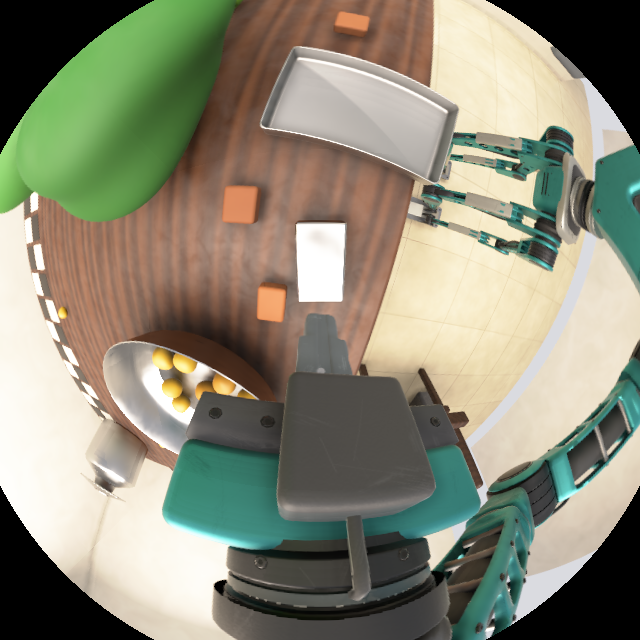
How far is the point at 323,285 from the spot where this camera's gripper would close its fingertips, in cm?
16.5

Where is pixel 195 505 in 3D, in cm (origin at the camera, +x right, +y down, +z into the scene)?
(-3.1, 4.6, 3.3)

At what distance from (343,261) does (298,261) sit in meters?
0.063

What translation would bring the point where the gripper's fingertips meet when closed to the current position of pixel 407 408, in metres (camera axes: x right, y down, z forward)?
(0.023, 0.014, -0.110)

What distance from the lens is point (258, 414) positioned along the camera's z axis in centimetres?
6.4

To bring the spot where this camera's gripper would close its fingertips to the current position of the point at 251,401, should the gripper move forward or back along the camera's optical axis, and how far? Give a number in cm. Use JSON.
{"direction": "back", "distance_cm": 9.0}

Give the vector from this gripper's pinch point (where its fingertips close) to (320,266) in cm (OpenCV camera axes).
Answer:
(0.2, -8.2, 14.0)

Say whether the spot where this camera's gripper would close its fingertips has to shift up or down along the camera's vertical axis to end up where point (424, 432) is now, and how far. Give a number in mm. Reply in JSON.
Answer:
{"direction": "down", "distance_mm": 33}

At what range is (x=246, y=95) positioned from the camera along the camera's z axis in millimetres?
184

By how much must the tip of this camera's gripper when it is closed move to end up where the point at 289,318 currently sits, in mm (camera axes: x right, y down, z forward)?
(-52, -10, 221)

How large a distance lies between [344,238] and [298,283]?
0.092 m

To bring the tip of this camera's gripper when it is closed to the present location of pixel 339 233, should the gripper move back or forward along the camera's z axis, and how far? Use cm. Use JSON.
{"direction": "forward", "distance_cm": 11.7}

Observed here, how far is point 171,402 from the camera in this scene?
0.478m

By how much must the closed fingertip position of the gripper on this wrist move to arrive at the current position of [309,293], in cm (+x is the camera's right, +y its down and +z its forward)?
(-1.4, -4.7, 16.0)

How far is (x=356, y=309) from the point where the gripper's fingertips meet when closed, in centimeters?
22.7

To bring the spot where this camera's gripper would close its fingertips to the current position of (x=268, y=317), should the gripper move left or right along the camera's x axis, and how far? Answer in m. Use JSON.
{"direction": "left", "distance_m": 0.082}

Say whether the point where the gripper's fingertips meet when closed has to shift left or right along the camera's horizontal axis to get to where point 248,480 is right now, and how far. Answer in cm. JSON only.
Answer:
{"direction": "left", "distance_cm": 1.8}

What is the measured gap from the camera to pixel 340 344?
12.1cm

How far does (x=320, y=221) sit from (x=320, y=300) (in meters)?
0.116

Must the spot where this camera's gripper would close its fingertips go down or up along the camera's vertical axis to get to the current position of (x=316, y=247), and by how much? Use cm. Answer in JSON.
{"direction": "up", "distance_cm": 10.6}
